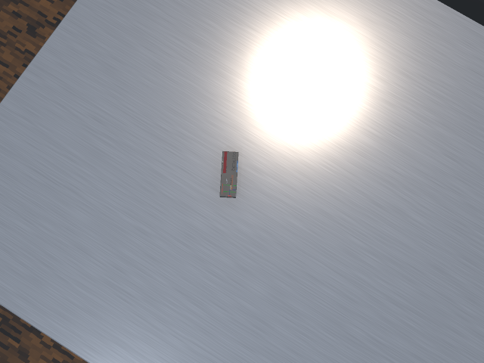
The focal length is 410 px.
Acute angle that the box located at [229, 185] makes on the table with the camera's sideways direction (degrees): 87 degrees
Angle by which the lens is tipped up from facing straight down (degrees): 9 degrees
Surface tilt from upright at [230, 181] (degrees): 90 degrees
